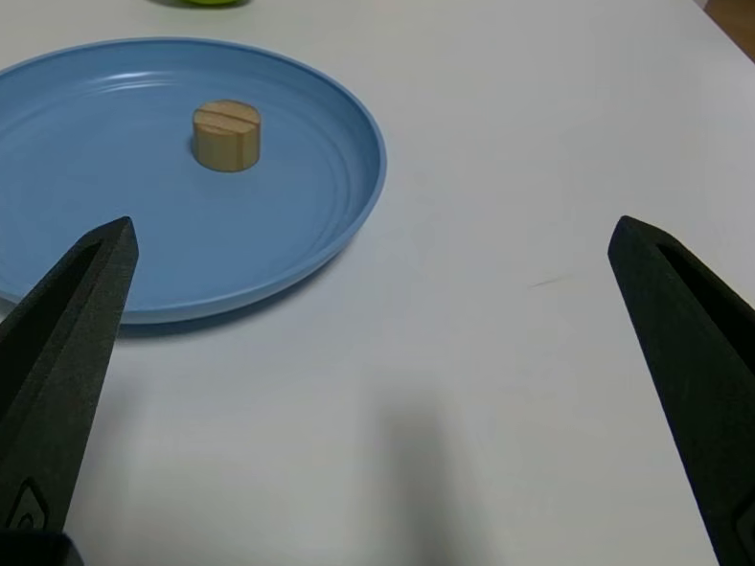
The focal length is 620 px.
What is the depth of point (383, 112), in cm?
35.6
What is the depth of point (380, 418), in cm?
21.1
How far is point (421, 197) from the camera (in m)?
0.301
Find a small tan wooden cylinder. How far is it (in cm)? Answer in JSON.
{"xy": [225, 136], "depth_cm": 28.1}
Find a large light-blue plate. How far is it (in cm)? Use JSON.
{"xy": [16, 201], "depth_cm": 26.7}
